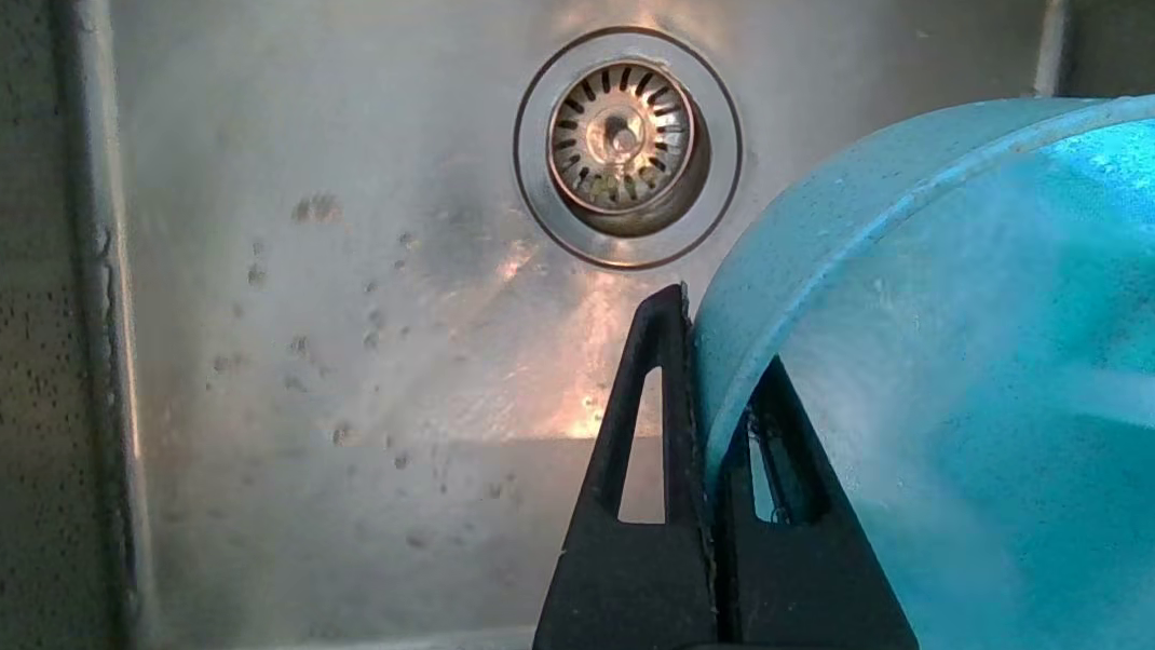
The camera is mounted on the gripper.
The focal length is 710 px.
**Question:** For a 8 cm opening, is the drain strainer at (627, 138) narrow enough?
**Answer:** no

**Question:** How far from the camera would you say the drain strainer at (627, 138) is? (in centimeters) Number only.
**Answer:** 35

